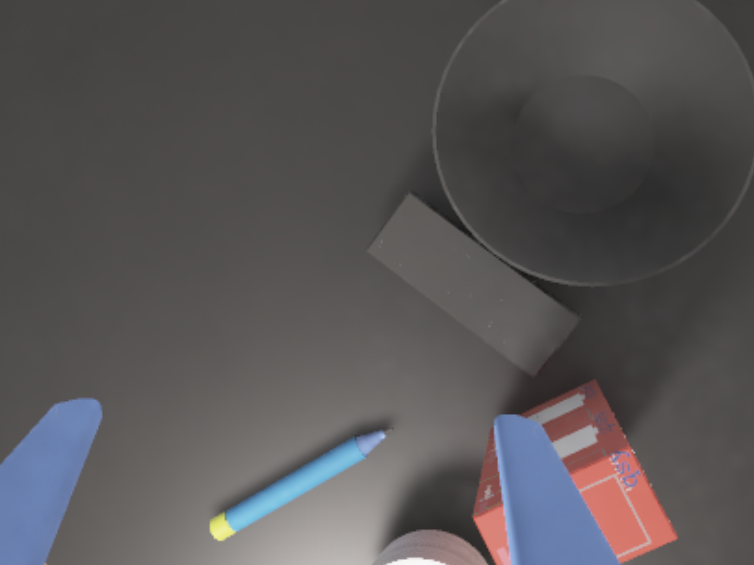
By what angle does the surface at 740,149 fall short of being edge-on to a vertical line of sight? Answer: About 20 degrees.
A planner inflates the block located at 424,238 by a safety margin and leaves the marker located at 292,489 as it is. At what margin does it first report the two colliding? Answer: About 7.2 centimetres.
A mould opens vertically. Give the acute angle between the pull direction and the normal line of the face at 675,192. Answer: About 58 degrees.
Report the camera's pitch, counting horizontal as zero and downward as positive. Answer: About 80 degrees.
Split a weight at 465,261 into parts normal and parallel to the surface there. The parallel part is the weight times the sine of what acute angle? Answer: About 0 degrees.
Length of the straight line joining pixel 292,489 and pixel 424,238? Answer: About 15.9 centimetres.
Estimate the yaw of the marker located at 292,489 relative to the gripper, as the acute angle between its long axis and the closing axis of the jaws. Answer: About 33 degrees.
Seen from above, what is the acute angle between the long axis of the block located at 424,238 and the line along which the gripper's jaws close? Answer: About 35 degrees.
